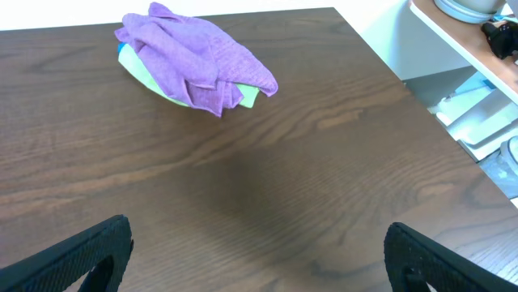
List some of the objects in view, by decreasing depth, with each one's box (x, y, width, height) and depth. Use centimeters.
- light green cloth: [118, 45, 141, 63], 43.1 cm
- purple cloth: [115, 2, 163, 115], 36.9 cm

